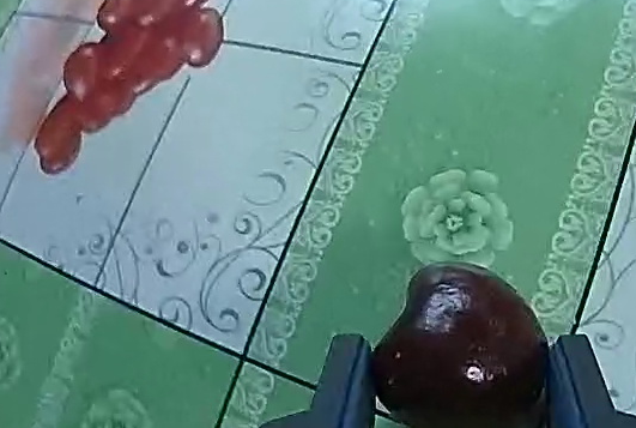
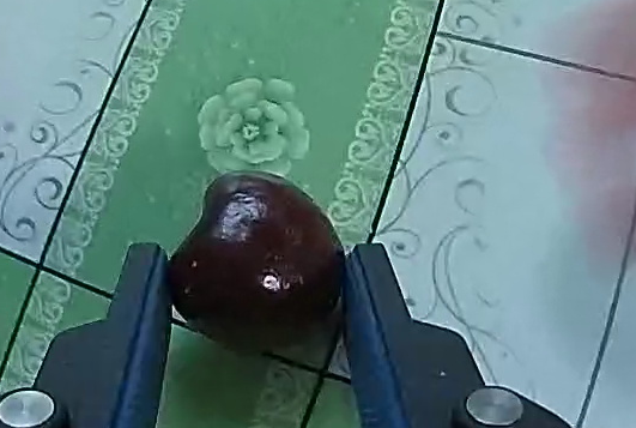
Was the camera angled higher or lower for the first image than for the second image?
Higher.
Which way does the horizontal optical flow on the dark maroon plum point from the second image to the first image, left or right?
Right.
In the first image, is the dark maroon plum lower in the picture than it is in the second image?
Yes.
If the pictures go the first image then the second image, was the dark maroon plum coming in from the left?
No.
